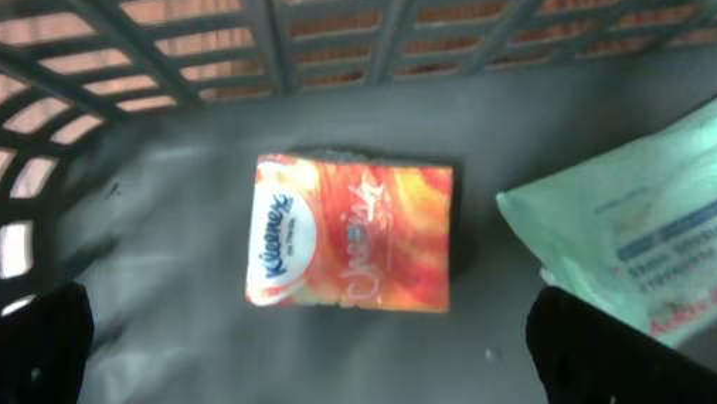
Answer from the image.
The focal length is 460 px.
<question>Cutting the photo along a vertical line between the packet near x=349, y=226 and the mint-green package near x=635, y=224, which half, left or right, would the packet near x=349, y=226 end up in?</question>
<answer>Left</answer>
<question>Which half of the photo could you skip when looking for the mint-green package near x=635, y=224, left or right?</question>
<answer>Left</answer>
